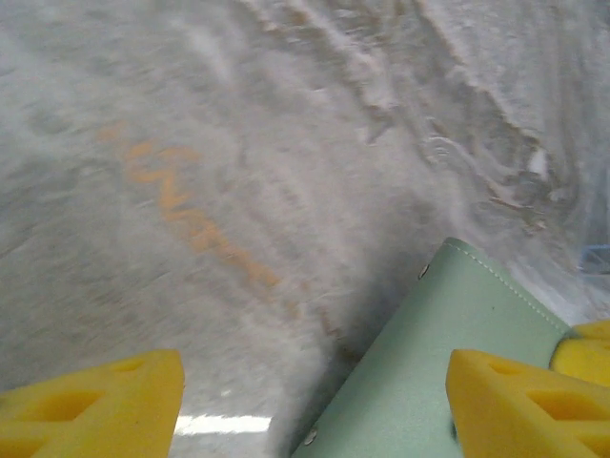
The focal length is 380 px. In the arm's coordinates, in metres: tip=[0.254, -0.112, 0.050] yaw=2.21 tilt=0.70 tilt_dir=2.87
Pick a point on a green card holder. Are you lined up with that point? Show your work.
Green card holder: at (388, 412)
Spot straight below the gripper: (249, 329)
Offset right in the picture: about 0.037 m
Offset up in the picture: about -0.027 m
Picture right, in the arm's axes = (cos(yaw), sin(yaw)) = (cos(2.21), sin(2.21)) = (-0.597, 0.803)
Picture up, in the arm's axes = (-sin(yaw), cos(yaw)) = (-0.803, -0.597)
Move = offset right * picture right + offset up * picture up = 0.037 * (-0.597, 0.803) + (-0.027) * (-0.803, -0.597) = (0.000, 0.046) m
New position = tip + move = (0.254, -0.112) + (0.000, 0.046) = (0.254, -0.066) m
Distance to move = sqrt(0.000^2 + 0.046^2) = 0.046 m
Lined up (within 0.02 m)? 0.046 >= 0.02, so no
